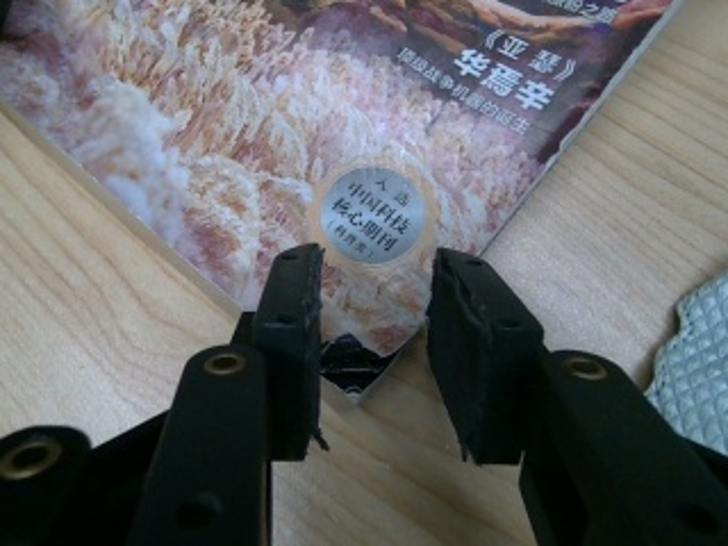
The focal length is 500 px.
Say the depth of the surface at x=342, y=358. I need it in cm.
10.1 cm
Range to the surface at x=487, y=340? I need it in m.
0.072 m
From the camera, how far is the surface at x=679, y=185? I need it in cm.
12.4 cm
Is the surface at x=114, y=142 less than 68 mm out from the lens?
Nope
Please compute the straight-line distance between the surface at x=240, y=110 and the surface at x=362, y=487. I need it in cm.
9.5 cm
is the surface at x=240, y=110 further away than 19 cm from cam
Nope
